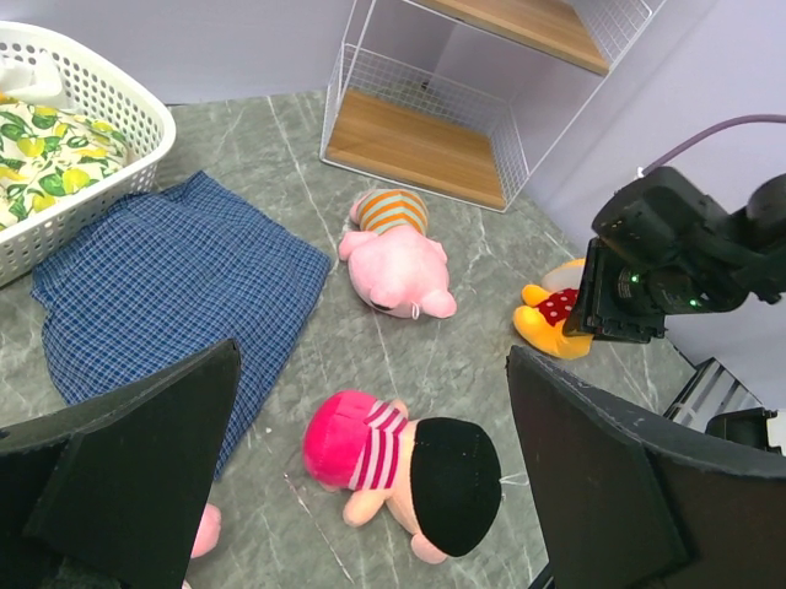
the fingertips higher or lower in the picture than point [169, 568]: higher
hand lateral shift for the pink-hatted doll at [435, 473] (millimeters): 41 right
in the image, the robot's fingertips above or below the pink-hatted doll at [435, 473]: above
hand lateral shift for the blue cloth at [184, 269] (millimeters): 190 left
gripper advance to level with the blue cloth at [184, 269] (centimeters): 22
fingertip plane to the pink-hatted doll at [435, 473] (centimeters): 6
